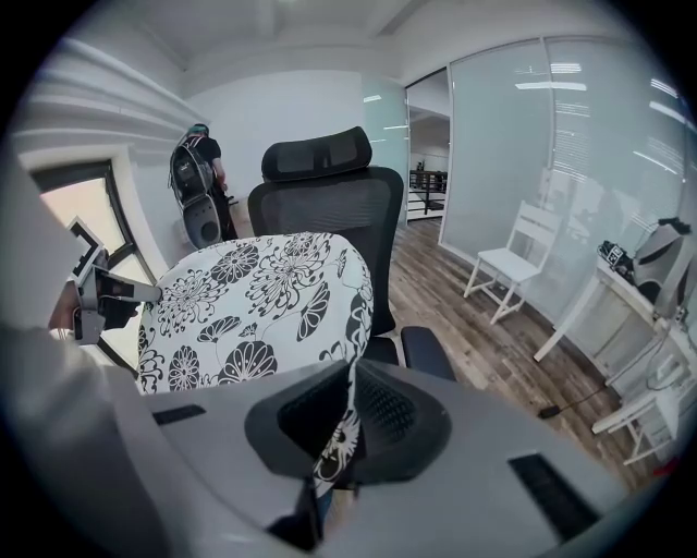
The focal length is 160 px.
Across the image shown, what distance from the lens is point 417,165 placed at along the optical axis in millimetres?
2988

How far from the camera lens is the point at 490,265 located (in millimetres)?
926

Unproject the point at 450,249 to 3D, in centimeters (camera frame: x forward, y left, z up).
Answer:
(188.8, -126.0, 38.6)

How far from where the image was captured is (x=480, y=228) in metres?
1.414

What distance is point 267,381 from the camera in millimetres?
68

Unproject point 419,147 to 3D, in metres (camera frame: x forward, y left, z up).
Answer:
(2.652, -1.385, 2.661)

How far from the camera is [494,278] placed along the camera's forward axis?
4.165 feet

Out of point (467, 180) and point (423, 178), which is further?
point (423, 178)

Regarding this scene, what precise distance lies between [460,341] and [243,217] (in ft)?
7.504

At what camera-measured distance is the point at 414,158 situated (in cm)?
292.2

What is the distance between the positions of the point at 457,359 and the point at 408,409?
109.0cm

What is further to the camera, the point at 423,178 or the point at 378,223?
the point at 423,178

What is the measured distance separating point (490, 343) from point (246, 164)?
9.738 feet

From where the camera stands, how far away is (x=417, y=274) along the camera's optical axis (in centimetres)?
156.7

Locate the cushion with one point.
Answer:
(256, 299)

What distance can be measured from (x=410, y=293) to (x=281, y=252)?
1.290 meters

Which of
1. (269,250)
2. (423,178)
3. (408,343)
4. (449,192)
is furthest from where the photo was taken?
(423,178)

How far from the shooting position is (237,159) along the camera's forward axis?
149.9 centimetres
